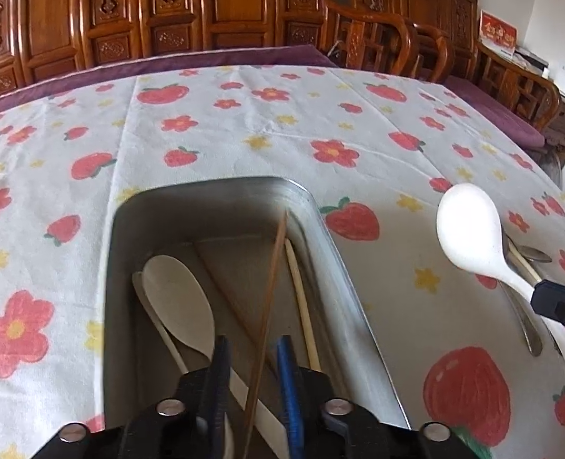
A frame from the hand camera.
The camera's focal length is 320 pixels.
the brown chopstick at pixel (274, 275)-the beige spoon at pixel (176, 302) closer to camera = the beige spoon
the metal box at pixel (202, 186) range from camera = 20 cm
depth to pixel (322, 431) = 7 cm
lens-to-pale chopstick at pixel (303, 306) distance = 20 cm
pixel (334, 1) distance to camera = 105 cm
